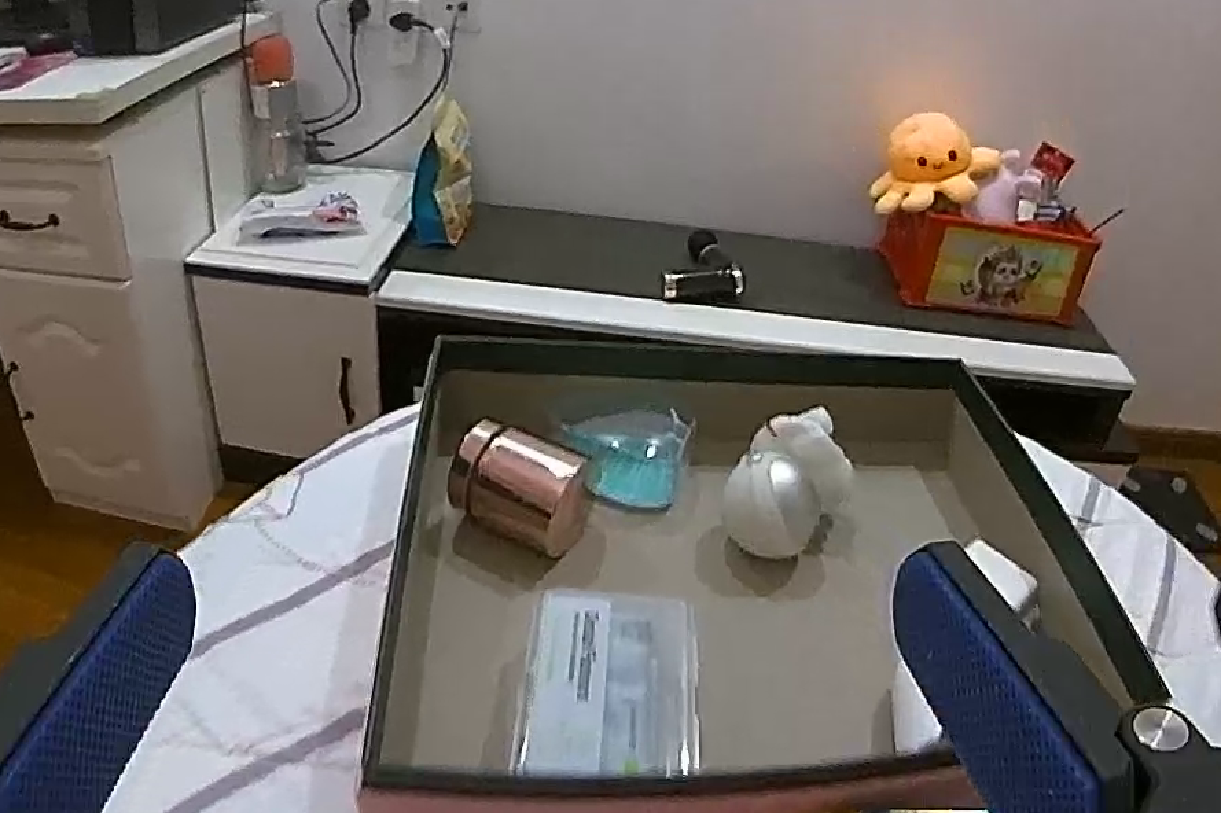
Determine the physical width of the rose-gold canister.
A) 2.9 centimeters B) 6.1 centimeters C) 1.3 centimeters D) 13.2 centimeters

B

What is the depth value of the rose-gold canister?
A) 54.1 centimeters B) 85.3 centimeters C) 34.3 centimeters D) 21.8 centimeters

C

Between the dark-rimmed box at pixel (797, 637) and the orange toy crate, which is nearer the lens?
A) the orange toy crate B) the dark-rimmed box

B

